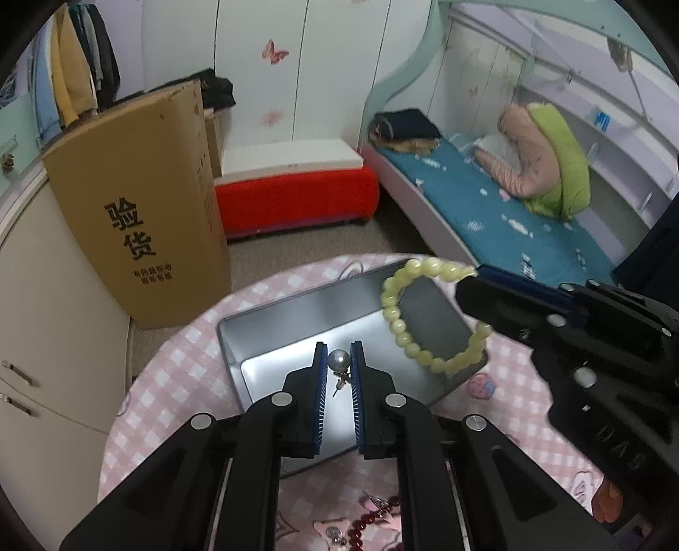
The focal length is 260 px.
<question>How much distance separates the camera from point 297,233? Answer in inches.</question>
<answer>~52.6 inches</answer>
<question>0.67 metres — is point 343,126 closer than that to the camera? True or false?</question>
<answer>False</answer>
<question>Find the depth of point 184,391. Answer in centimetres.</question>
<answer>~16.9 centimetres</answer>
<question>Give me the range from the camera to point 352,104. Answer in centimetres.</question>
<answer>~116.8 centimetres</answer>
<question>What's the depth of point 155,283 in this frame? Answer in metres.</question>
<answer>~0.738 metres</answer>
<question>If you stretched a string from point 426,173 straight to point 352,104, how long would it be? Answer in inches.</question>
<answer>~22.8 inches</answer>
